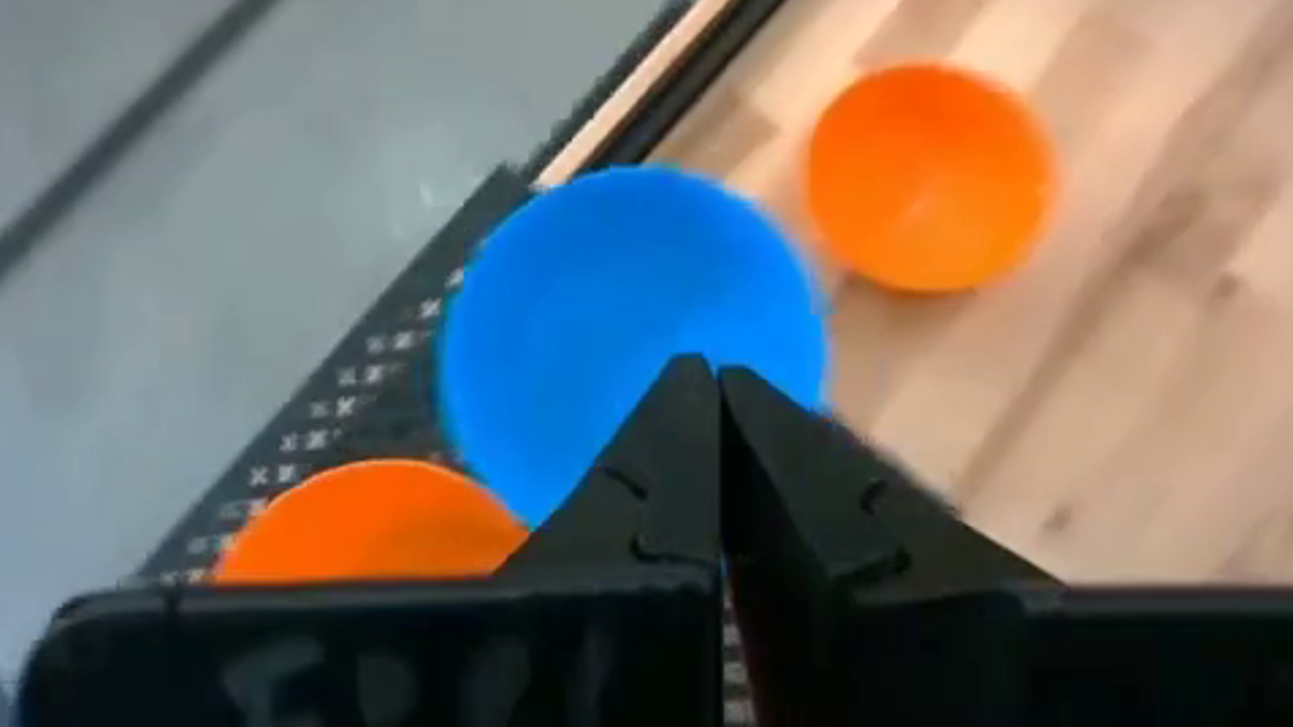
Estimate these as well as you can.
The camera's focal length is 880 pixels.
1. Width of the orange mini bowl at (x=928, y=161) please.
I'd estimate 0.116 metres.
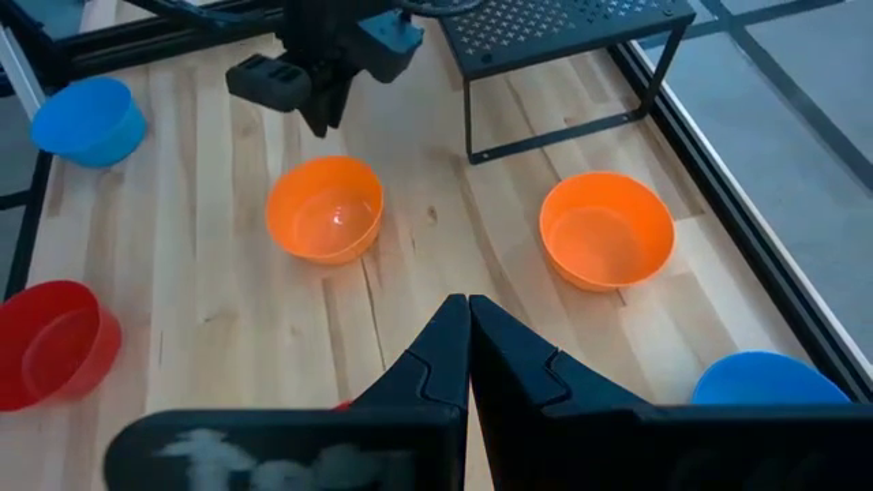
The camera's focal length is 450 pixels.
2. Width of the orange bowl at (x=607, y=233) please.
I'd estimate 0.115 metres.
